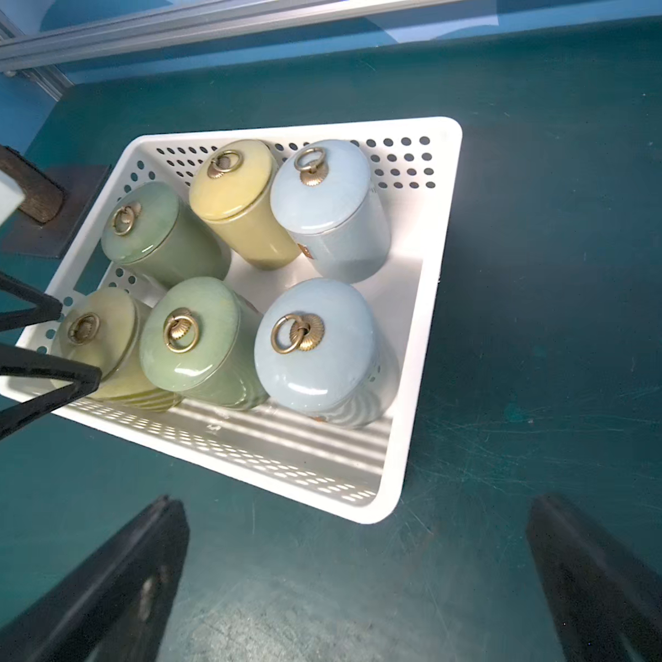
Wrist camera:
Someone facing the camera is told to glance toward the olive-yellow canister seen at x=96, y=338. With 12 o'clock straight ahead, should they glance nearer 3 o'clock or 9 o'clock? 3 o'clock.
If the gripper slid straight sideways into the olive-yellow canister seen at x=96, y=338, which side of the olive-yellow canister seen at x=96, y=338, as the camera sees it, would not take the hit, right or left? Left.
